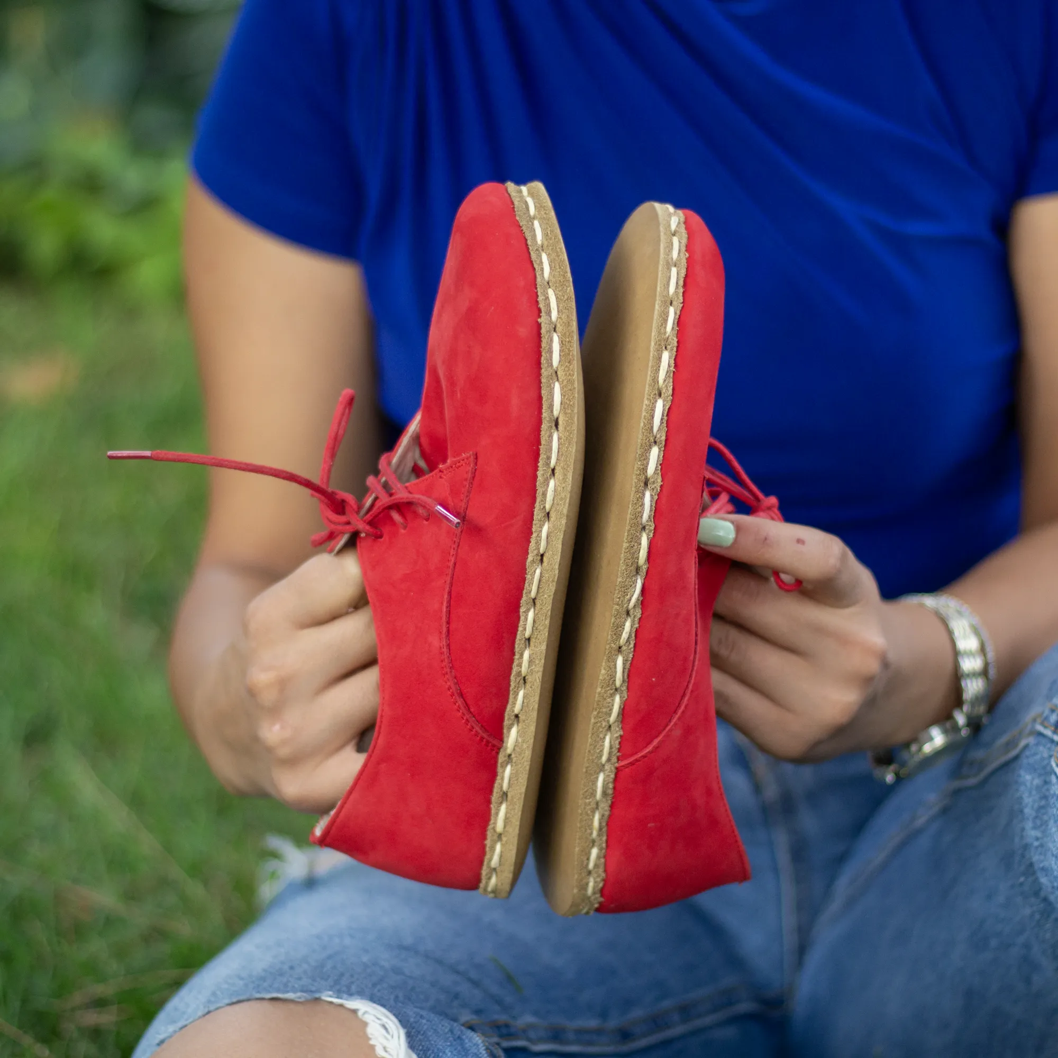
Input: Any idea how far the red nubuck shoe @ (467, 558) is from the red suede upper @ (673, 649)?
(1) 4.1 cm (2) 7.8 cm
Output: (2) 7.8 cm
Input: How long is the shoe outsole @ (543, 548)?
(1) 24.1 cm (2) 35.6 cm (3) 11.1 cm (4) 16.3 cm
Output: (1) 24.1 cm
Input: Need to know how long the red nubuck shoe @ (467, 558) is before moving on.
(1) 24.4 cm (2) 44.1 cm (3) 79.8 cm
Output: (1) 24.4 cm
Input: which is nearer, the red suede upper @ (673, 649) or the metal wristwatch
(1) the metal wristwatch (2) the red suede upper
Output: (2) the red suede upper
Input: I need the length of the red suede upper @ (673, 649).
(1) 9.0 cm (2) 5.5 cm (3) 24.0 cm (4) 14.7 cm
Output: (3) 24.0 cm
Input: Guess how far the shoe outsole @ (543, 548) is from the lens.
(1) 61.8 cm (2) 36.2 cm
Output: (1) 61.8 cm
